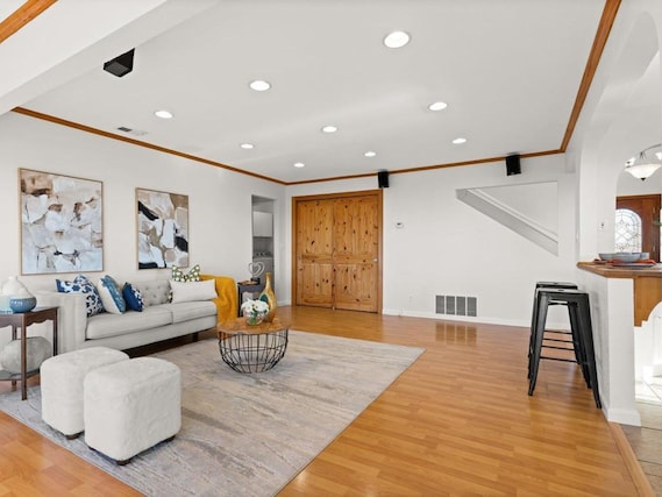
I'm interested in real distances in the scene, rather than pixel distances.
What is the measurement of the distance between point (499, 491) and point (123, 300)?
3684mm

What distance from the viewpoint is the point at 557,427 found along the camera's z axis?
7.59 feet

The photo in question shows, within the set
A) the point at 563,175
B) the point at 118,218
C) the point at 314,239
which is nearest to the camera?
the point at 118,218

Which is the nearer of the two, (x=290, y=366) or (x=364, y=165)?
(x=290, y=366)

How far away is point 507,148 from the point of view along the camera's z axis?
15.9ft

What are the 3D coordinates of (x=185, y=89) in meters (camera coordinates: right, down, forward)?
(-1.26, -1.38, 2.94)

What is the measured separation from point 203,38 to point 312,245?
16.4 ft

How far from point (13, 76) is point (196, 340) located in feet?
10.3

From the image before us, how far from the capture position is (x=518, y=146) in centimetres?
474

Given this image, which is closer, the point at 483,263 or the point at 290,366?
the point at 290,366

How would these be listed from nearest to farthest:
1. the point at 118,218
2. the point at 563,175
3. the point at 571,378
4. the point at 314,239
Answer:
1. the point at 571,378
2. the point at 118,218
3. the point at 563,175
4. the point at 314,239

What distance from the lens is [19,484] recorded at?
1.61 m

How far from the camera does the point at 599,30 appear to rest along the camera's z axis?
2.24m

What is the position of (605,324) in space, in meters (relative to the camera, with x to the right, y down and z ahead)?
(1.87, 0.52, 2.45)

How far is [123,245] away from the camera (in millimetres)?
4183

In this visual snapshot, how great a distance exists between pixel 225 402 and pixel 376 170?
4674 millimetres

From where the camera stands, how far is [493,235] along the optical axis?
214 inches

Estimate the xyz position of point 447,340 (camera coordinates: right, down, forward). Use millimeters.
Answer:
(1467, 1167, 4465)

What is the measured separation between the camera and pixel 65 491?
1572 mm

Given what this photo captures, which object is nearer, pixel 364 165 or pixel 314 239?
pixel 364 165

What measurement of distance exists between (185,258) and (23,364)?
257cm

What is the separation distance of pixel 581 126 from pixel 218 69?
11.1 feet

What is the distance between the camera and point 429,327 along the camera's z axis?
517cm
